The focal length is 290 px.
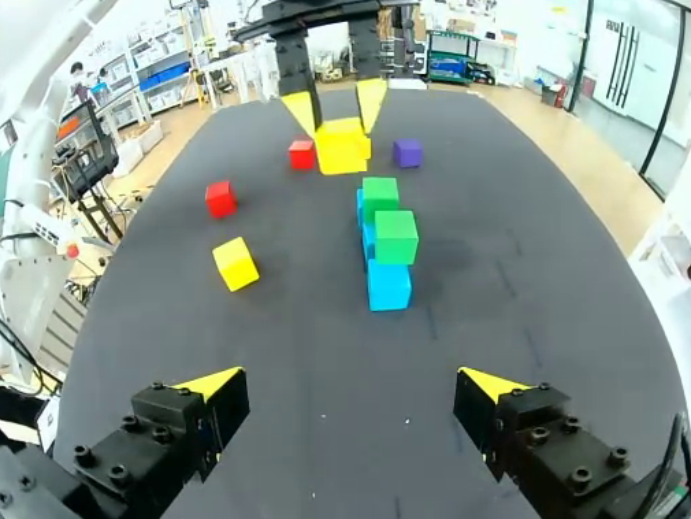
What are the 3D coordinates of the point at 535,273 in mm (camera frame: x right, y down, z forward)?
(187, 12, 241)

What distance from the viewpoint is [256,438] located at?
16.6 centimetres

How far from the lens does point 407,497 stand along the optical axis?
0.437ft

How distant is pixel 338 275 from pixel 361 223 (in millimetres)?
63

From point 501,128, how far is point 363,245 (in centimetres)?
42.6

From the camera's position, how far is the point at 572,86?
274.2 cm

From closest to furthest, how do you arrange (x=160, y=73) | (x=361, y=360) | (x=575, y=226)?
(x=361, y=360), (x=575, y=226), (x=160, y=73)

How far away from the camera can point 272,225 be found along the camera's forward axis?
306 mm

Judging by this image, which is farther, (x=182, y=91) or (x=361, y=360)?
(x=182, y=91)

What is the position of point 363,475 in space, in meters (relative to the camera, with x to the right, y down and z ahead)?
(0.009, 0.138, 0.147)

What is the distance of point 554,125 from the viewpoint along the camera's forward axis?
2365mm

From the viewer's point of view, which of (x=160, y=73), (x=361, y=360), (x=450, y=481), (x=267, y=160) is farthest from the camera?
(x=160, y=73)

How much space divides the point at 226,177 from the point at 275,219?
14.5cm

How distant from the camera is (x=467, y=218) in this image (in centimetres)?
29.6

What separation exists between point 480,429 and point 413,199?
28.0cm

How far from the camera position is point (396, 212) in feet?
0.71

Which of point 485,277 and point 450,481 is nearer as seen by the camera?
point 450,481

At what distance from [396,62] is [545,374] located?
8.691ft

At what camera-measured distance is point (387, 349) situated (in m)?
0.21

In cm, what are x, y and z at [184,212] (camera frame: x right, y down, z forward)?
(-21.5, -6.3, 34.0)

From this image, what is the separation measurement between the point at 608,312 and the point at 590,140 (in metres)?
3.53

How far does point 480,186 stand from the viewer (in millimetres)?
335

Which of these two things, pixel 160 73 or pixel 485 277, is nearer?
pixel 485 277
